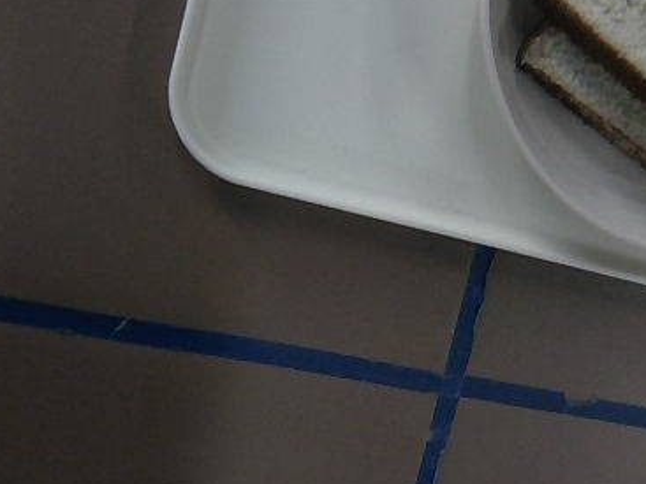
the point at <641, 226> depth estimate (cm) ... 34.1
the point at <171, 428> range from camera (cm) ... 32.5
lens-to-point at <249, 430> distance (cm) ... 33.1
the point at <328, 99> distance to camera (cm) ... 31.7
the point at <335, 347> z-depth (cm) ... 33.3
